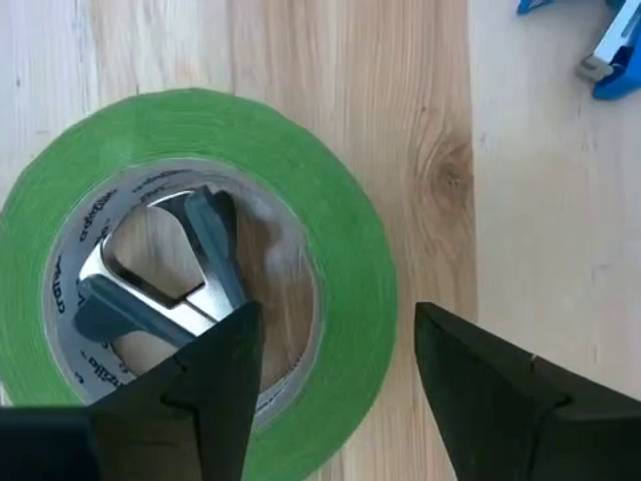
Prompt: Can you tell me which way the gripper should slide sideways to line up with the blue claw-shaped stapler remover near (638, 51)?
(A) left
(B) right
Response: B

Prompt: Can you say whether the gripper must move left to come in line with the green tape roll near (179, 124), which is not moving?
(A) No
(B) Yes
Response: B

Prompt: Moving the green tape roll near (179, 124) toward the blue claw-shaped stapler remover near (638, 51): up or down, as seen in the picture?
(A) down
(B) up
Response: B

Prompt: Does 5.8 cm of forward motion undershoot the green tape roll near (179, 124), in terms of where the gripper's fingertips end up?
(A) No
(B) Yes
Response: A

